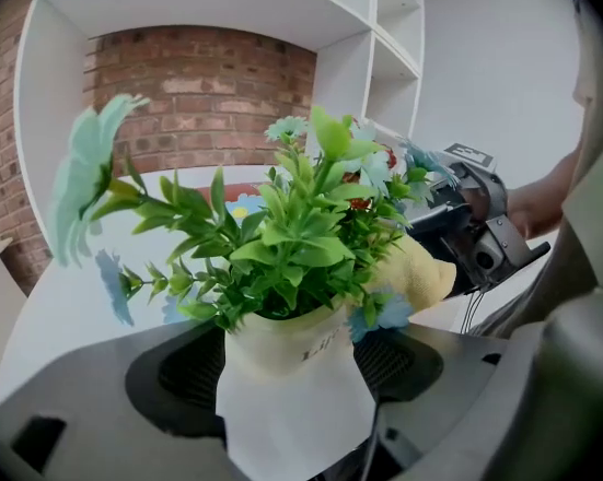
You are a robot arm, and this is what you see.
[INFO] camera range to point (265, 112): 48.5 cm.
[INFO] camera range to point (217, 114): 41.0 cm.
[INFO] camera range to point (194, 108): 36.3 cm.
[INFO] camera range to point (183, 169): 38.8 cm.
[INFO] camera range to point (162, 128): 34.2 cm.
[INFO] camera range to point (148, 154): 35.6 cm.
